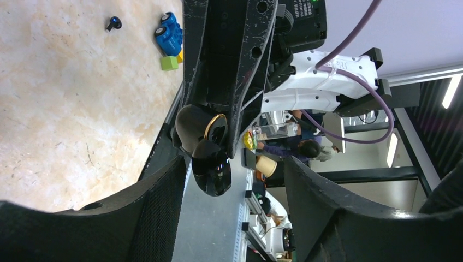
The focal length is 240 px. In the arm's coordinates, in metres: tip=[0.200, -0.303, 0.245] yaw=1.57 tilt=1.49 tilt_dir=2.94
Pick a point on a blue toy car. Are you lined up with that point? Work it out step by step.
Blue toy car: pixel (169, 32)
Where the gripper would land if it went straight down: (11, 191)
Offset right in the picture ~ 0.128 m
Offset up in the picture ~ 0.351 m
Picture right, in the arm's axes = (cos(yaw), sin(yaw)) = (cos(1.57), sin(1.57)) = (0.001, 1.000)
Picture up, in the arm's axes = (-sin(yaw), cos(yaw)) = (-1.000, 0.001)
Move = offset right * picture right + offset up * picture up = 0.128 * (0.001, 1.000) + 0.351 * (-1.000, 0.001) = (-0.351, 0.128) m
New position = tip + move = (0.200, -0.303) + (-0.351, 0.128) = (-0.151, -0.175) m
Length of the move = sqrt((-0.351)**2 + 0.128**2) = 0.374 m
Lined up (within 0.02 m)? 0.374 >= 0.02, so no
